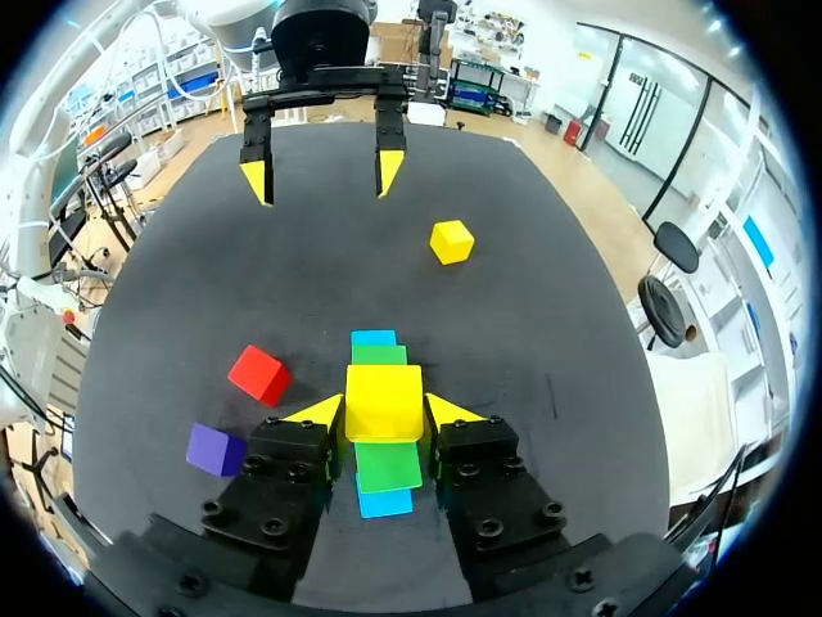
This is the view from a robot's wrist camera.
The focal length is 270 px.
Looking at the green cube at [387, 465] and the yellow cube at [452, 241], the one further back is the yellow cube.
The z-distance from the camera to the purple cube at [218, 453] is 5 inches.
